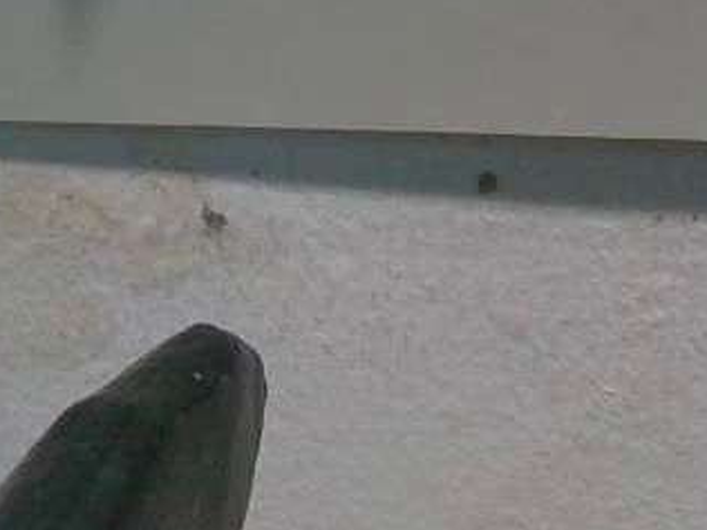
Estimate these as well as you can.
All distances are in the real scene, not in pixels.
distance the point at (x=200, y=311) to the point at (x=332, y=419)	1.3 in.
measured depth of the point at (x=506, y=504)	6.6 in.
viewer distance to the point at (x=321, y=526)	7.5 in.
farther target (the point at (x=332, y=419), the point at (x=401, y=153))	The point at (x=332, y=419).
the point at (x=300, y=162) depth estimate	5.9 in.
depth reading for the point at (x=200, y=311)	6.9 in.
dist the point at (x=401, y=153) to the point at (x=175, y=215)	1.8 in.
